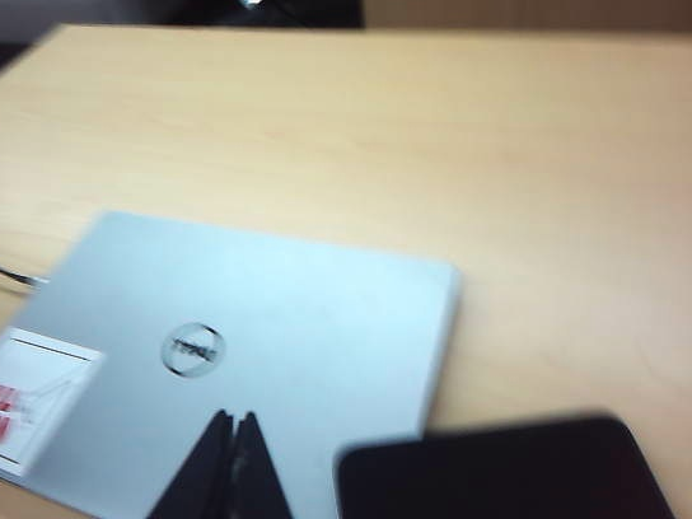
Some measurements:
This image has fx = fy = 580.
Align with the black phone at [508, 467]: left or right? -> right
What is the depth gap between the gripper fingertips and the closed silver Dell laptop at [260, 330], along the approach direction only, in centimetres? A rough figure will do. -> around 24 centimetres
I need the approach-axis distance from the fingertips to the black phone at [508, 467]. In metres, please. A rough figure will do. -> around 0.14 metres
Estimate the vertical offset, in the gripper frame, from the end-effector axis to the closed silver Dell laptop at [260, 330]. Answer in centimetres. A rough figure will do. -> 20 centimetres down
